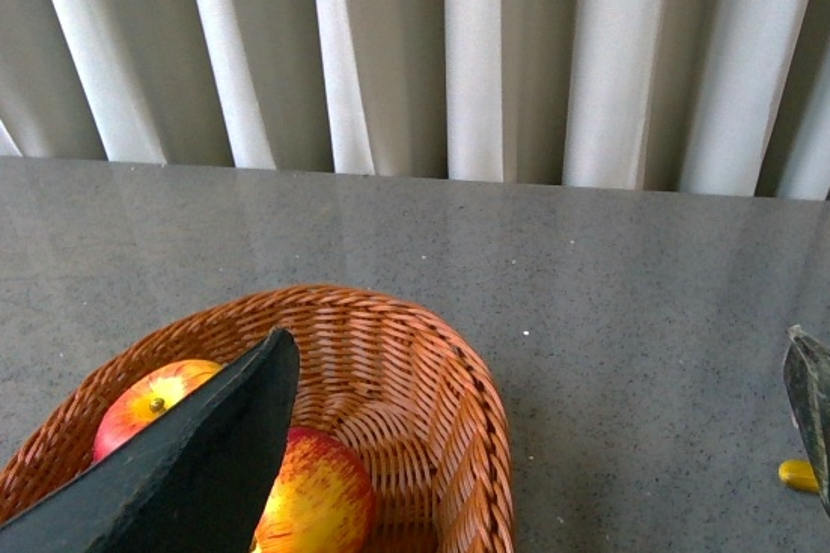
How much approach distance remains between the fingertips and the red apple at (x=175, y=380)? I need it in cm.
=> The gripper's remaining advance to be level with the red apple at (x=175, y=380) is 15.6 cm.
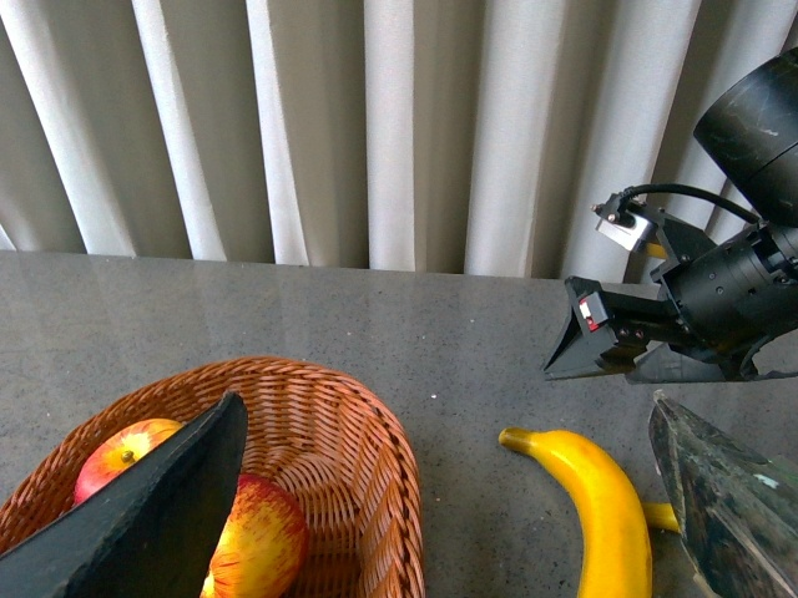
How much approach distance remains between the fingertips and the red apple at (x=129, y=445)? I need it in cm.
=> The gripper's remaining advance to be level with the red apple at (x=129, y=445) is 14.9 cm.
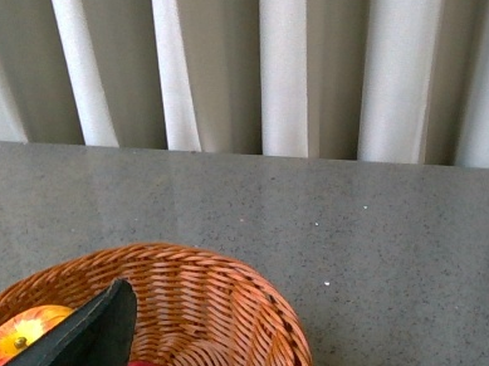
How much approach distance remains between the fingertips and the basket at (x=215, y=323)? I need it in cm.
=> The gripper's remaining advance to be level with the basket at (x=215, y=323) is 20.8 cm.
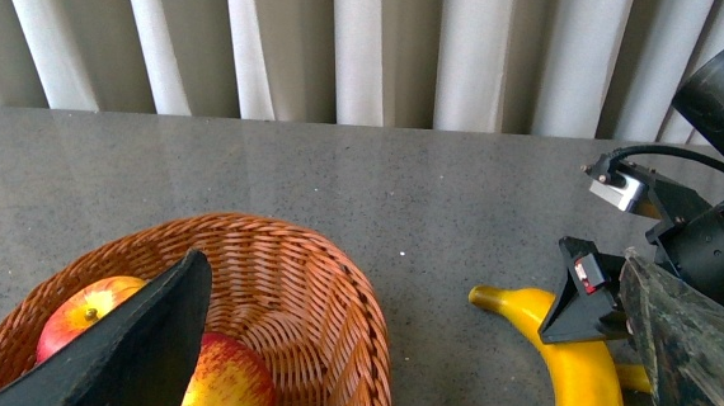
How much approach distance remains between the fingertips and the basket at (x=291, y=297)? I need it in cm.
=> The gripper's remaining advance to be level with the basket at (x=291, y=297) is 20.5 cm.
